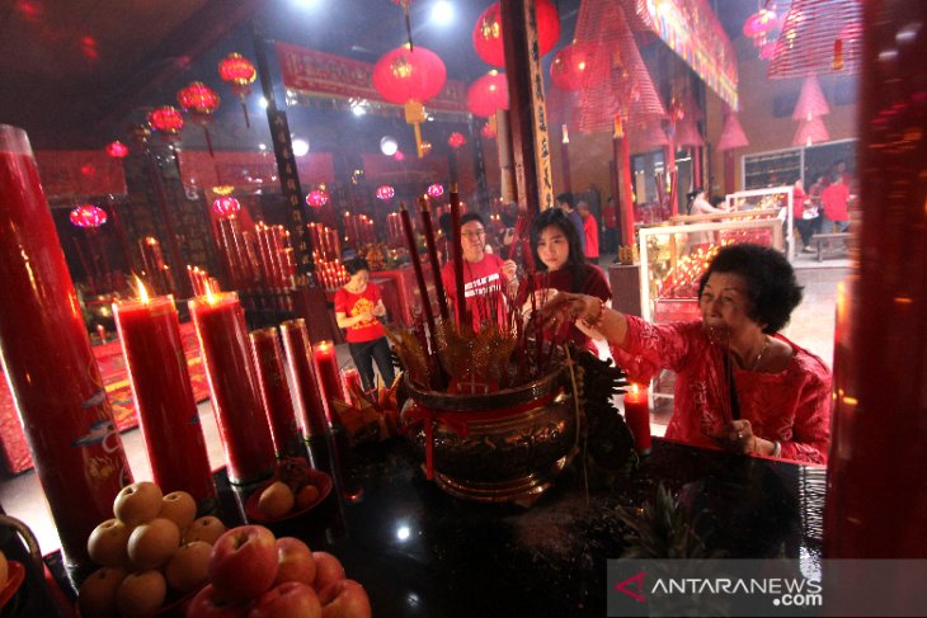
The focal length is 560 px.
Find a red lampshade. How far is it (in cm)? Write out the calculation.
Position in the image: (409, 75)
Edge pixels: (373, 79), (446, 71)
Size in the image = √((446 − 373)² + (79 − 71)²) = 73 px
Physical size ≈ 39.9 cm
Depth = focal length × physical size ÷ size in the image = 560 × 39.9 ÷ 73 = 306.1 cm
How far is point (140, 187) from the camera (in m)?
4.53
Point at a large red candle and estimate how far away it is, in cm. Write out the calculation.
Position in the image: (164, 397)
Edge pixels: (139, 301), (200, 512)
Size in the image = √((200 − 139)² + (512 − 301)²) = 220 px
Physical size ≈ 36.4 cm
Depth = focal length × physical size ÷ size in the image = 560 × 36.4 ÷ 220 = 92.7 cm
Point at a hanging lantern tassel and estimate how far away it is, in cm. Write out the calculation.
Position in the image: (415, 122)
Edge pixels: (413, 100), (420, 157)
Size in the image = √((420 − 413)² + (157 − 100)²) = 57 px
Physical size ≈ 32.8 cm
Depth = focal length × physical size ÷ size in the image = 560 × 32.8 ÷ 57 = 322.2 cm
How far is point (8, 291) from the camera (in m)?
0.84
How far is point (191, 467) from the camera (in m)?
0.95
